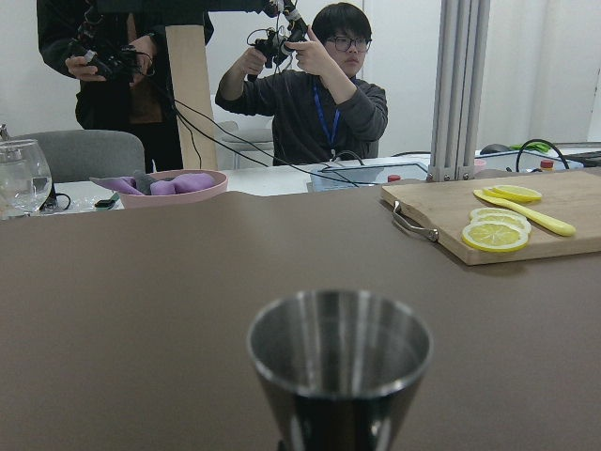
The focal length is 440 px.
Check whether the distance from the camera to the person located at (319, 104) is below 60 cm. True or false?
false
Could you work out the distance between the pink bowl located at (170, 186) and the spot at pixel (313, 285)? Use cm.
44.8 cm
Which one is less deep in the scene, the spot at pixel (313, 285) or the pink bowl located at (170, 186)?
the spot at pixel (313, 285)
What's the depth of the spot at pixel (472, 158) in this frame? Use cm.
67.5 cm
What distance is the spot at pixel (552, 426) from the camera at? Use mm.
231 mm
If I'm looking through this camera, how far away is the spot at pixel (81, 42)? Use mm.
1253 mm
